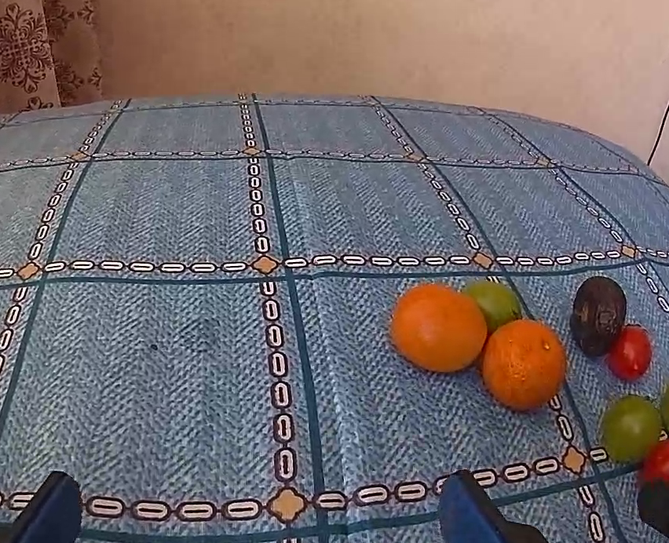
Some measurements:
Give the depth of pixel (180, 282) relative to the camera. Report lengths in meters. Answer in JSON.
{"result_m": 0.232}
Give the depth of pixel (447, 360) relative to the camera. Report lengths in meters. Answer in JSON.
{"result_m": 0.199}
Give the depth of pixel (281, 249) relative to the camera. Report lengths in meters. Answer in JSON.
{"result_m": 0.260}
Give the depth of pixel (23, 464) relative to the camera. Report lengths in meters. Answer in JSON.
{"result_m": 0.141}
